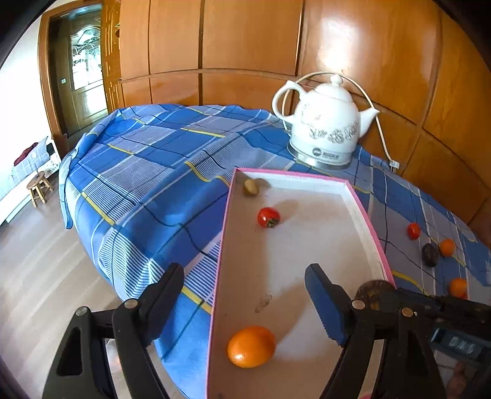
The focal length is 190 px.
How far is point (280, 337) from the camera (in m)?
0.142
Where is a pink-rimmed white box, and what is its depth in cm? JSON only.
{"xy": [324, 226], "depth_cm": 24.2}
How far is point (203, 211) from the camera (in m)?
0.230
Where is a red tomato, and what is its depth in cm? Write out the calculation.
Location: (268, 216)
Opposite edges: (257, 217), (280, 217)
Apparent size = 280 - 257 = 23 px
Actual size ≈ 2.7 cm
Depth = focal length × actual size / apparent size = 190 × 2.7 / 23 = 22.3 cm
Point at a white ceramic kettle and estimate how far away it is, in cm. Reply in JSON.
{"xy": [328, 123], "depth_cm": 29.7}
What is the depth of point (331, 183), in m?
0.281
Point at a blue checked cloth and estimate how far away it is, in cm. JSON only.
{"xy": [145, 182], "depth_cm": 29.9}
